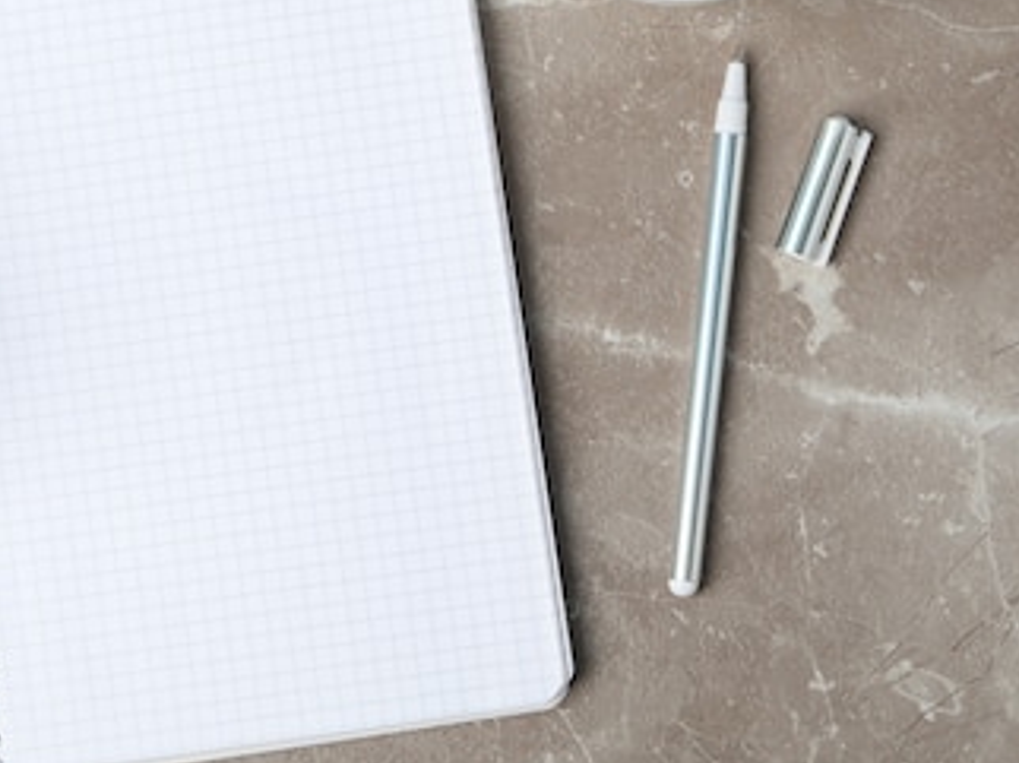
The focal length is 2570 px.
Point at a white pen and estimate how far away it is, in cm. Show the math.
Pixel: (710, 340)
Edge pixels: (685, 593), (735, 61)
Apparent size = √((735 - 685)² + (593 - 61)²) = 534 px
Physical size ≈ 13.2 cm
Distance = focal length × physical size / apparent size = 2570 × 13.2 / 534 = 63.5 cm
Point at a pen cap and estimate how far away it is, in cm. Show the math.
Pixel: (824, 191)
Edge pixels: (802, 258), (849, 121)
Apparent size = √((849 - 802)² + (258 - 121)²) = 145 px
Physical size ≈ 3.6 cm
Distance = focal length × physical size / apparent size = 2570 × 3.6 / 145 = 63.8 cm
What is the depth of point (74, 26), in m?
0.64
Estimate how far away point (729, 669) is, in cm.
64.3
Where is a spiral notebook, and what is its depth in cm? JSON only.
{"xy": [216, 324], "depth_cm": 63.7}
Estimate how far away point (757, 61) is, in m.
0.65
